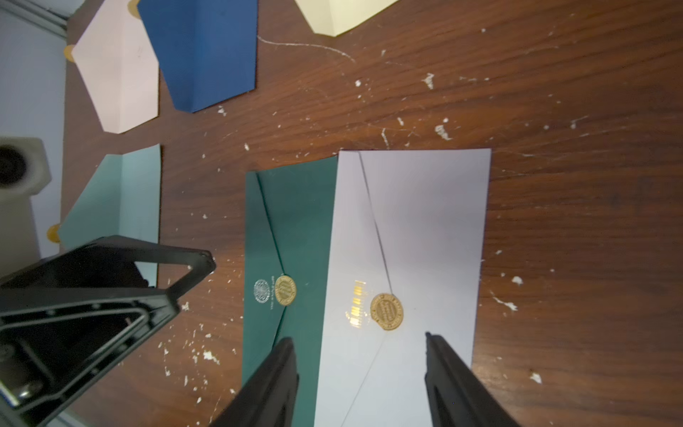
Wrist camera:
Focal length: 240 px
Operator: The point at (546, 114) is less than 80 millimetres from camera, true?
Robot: Nope
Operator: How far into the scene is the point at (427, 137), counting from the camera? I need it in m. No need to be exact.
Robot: ~0.19 metres
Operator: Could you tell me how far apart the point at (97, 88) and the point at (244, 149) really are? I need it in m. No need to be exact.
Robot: ~0.41 metres
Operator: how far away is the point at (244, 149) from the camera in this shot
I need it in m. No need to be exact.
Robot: ~0.29 metres
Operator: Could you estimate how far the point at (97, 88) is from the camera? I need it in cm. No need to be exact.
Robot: ~44 centimetres
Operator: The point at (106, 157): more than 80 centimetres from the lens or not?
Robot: Nope
